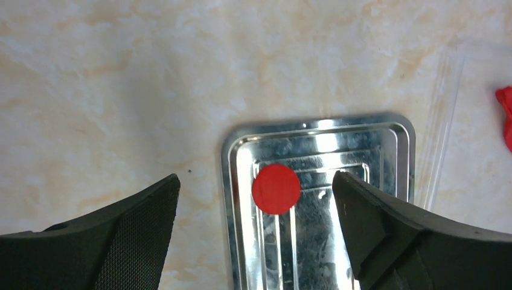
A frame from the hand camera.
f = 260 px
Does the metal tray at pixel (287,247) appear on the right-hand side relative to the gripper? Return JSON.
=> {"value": true}
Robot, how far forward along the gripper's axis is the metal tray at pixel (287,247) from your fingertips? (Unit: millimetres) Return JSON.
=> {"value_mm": 39}
